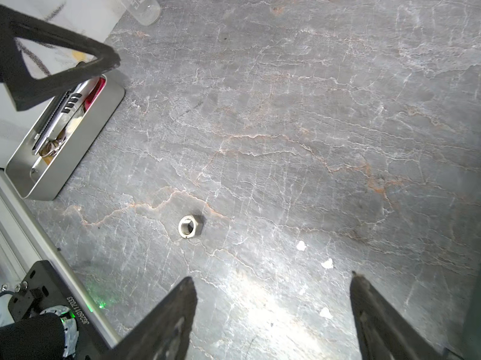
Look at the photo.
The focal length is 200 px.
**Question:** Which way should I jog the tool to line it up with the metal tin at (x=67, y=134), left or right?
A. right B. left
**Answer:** B

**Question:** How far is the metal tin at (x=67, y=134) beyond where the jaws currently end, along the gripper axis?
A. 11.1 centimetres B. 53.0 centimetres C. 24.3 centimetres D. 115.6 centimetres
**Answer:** C

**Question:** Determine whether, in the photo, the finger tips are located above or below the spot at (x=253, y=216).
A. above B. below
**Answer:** B

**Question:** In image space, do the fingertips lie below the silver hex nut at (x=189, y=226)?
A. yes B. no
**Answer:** A

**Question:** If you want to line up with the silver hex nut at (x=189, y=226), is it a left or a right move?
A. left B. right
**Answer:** A

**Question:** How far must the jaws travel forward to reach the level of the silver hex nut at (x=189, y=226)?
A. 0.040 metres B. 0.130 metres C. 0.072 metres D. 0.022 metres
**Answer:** B

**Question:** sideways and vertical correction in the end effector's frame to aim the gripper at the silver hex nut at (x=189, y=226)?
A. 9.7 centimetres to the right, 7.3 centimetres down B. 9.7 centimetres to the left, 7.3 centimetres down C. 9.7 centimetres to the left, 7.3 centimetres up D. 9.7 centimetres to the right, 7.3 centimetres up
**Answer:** B

